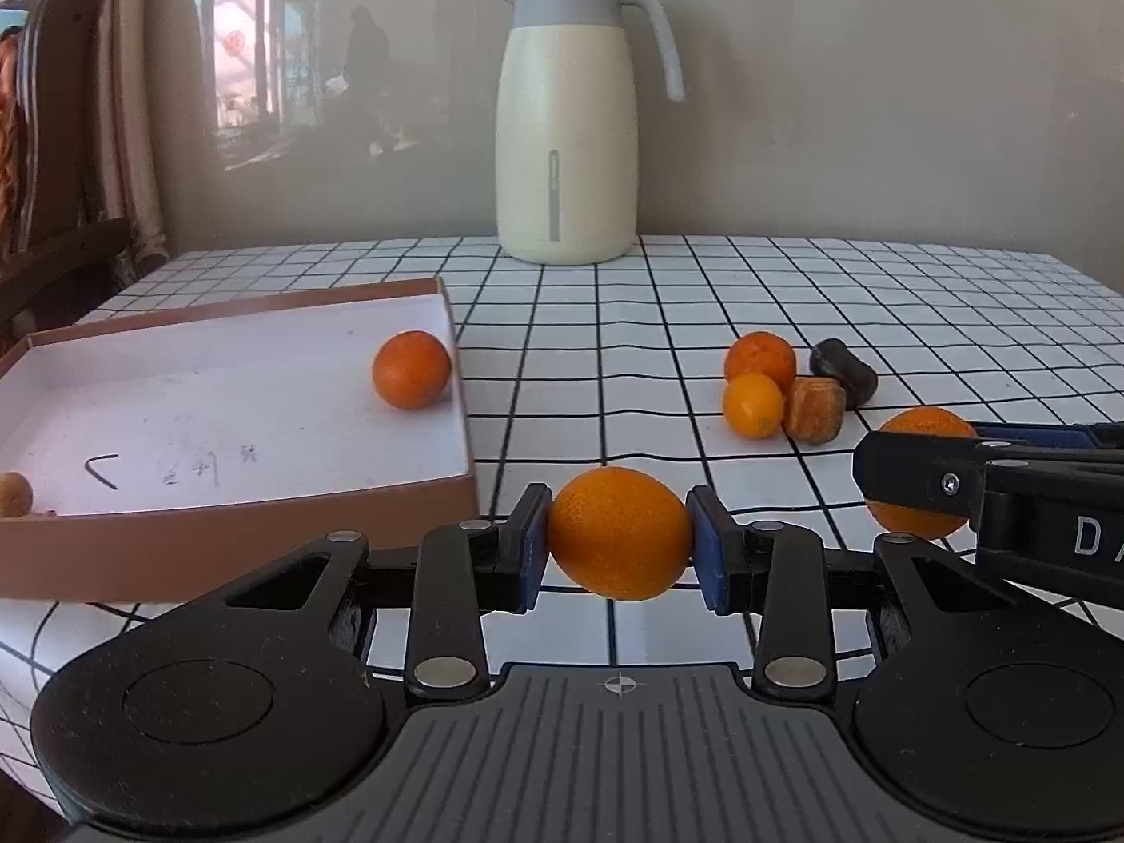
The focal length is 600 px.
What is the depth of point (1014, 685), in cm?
5.0
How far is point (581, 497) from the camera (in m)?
0.13
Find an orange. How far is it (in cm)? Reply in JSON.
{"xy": [619, 533], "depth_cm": 12.6}
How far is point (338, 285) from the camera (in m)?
0.49
